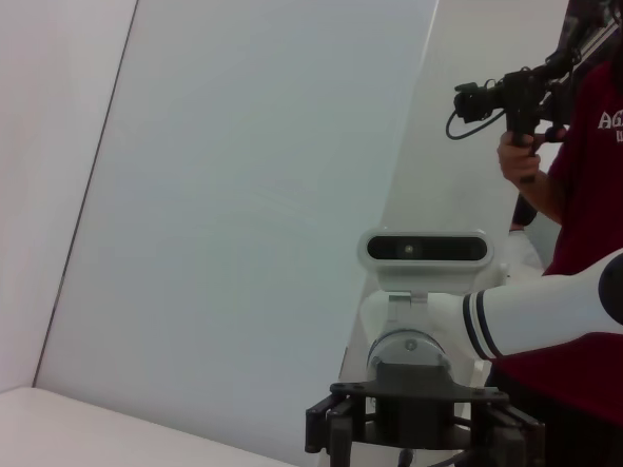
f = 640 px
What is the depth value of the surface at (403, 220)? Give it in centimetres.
191.4cm

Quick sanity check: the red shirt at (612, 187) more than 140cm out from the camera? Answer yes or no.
no

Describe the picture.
A white robot arm with a black gripper is in front of pale wall panels, while a person in a dark red shirt at the right holds up a black handheld device with a cable.

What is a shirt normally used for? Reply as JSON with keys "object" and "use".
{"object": "shirt", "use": "covering the upper body as clothing"}

